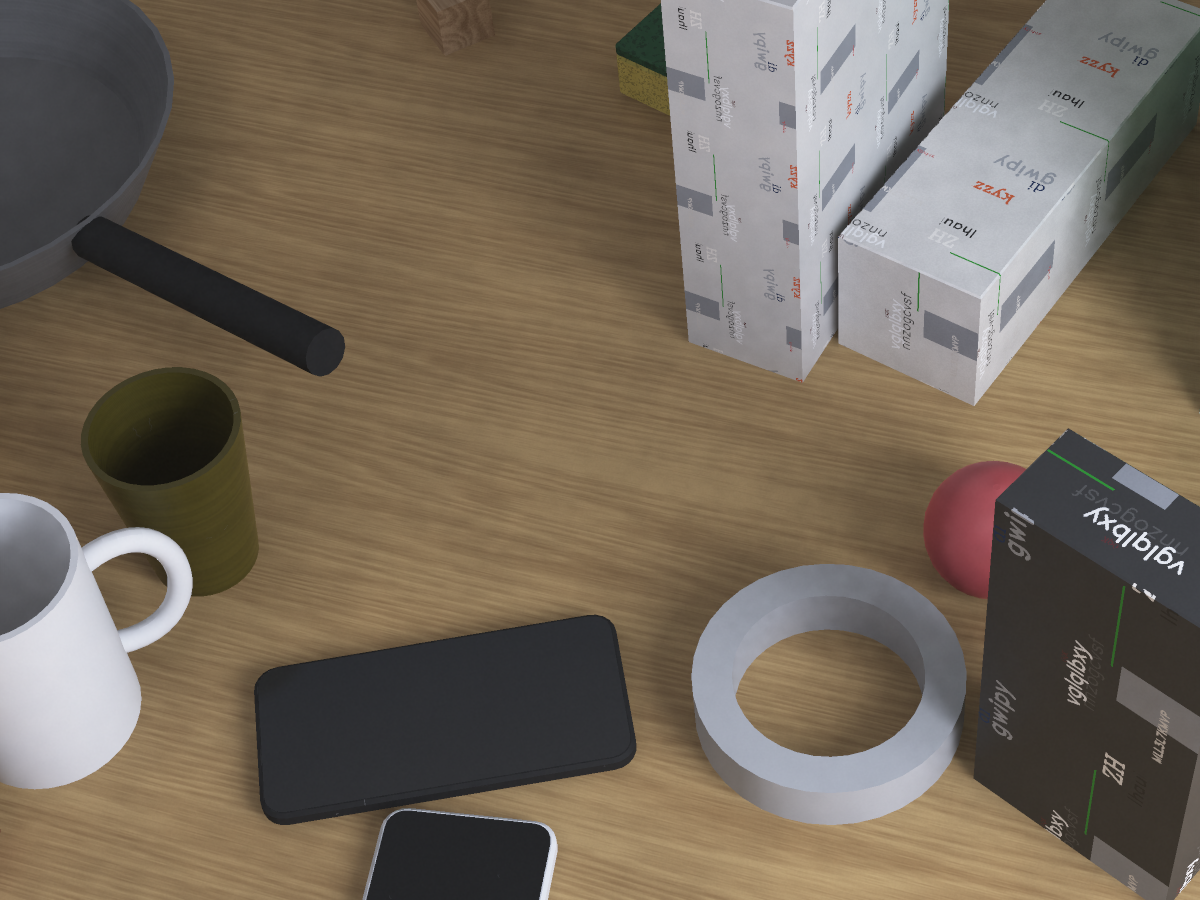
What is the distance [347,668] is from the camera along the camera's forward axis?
943 mm

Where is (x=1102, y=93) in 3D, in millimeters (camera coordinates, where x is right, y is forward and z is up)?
(227, 1031, 161)

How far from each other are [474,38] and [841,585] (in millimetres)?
413

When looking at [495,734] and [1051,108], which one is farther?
[1051,108]

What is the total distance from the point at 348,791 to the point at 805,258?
0.29 meters

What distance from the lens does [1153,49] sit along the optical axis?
41.21 inches

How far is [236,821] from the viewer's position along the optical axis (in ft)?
2.99

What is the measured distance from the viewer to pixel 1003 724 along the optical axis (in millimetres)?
849

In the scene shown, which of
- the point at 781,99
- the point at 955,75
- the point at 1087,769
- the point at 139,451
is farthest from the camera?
the point at 955,75

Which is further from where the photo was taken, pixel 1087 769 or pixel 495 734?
pixel 495 734

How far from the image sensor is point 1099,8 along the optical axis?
106.8 cm

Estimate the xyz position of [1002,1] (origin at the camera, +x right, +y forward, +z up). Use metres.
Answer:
(0.208, 1.184, 0.232)

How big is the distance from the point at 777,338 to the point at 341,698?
0.827 feet

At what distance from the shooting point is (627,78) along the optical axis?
45.25 inches

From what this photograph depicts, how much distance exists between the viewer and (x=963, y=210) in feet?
3.25

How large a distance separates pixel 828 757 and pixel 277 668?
23.3cm

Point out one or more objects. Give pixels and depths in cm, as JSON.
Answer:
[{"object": "phone", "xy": [442, 719], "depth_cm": 92.3}, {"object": "cup", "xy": [172, 446], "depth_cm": 97.9}]

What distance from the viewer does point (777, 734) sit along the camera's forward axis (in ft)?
3.00
